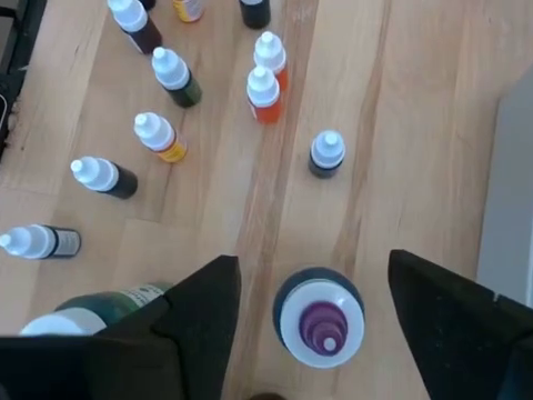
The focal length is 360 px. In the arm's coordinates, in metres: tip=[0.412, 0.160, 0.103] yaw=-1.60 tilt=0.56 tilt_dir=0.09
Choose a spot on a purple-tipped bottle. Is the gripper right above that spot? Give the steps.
Purple-tipped bottle: pixel (320, 318)
Spot straight below the gripper: (314, 268)
Gap right in the image ~ 0.001 m
Gap up in the image ~ -0.020 m
Image right, in the arm's axes = (cos(yaw), sin(yaw)) = (cos(-1.60), sin(-1.60)) = (-0.029, -1.000)
Image up, in the arm's axes = (-sin(yaw), cos(yaw)) = (1.000, -0.029)
Move = gap right * image right + gap up * image up = 0.001 * (-0.029, -1.000) + (-0.020) * (1.000, -0.029) = (-0.020, 0.000) m
Goal = tip + move = (0.412, 0.160) + (-0.020, 0.000) = (0.392, 0.160) m
Length of the move = sqrt((-0.020)**2 + 0.000**2) = 0.02000 m
Lined up (within 0.02 m)? 0.02000 >= 0.02, so no
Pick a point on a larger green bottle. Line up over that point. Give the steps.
Larger green bottle: pixel (102, 309)
Spot straight below the gripper: (314, 268)
Gap right in the image ~ -0.081 m
Gap up in the image ~ -0.016 m
Image right, in the arm's axes = (cos(yaw), sin(yaw)) = (cos(-1.60), sin(-1.60)) = (-0.029, -1.000)
Image up, in the arm's axes = (-sin(yaw), cos(yaw)) = (1.000, -0.029)
Move = gap right * image right + gap up * image up = -0.081 * (-0.029, -1.000) + (-0.016) * (1.000, -0.029) = (-0.014, 0.081) m
Goal = tip + move = (0.412, 0.160) + (-0.014, 0.081) = (0.398, 0.241) m
Length of the move = sqrt((-0.014)**2 + 0.081**2) = 0.082 m
Lined up to begin with (within 0.02 m)? 0.082 >= 0.02, so no
